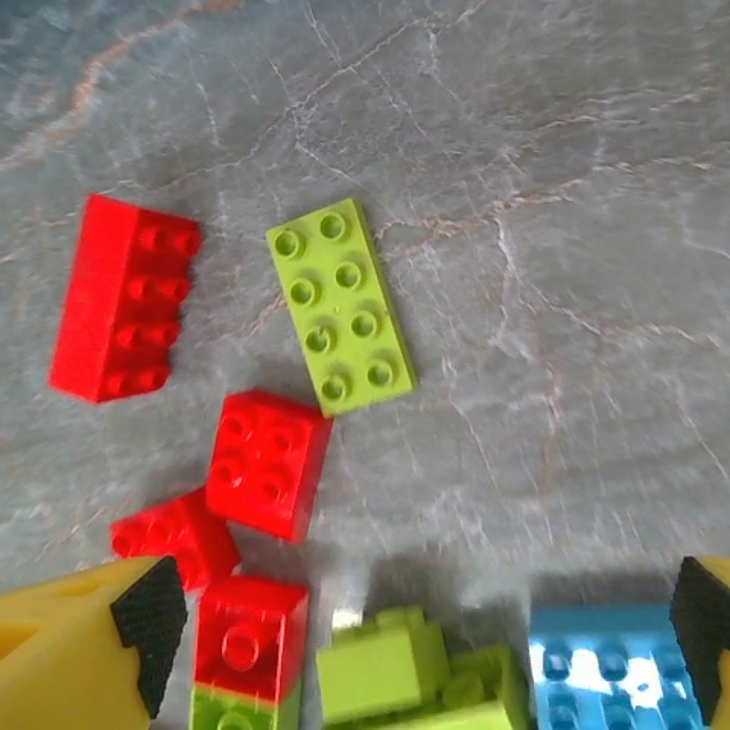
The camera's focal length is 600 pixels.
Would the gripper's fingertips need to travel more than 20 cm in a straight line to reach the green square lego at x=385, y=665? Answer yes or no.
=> no
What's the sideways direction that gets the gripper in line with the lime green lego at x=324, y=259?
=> left
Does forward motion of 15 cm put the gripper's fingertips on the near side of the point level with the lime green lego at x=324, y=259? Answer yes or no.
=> no
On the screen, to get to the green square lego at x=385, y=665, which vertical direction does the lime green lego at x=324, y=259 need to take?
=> down
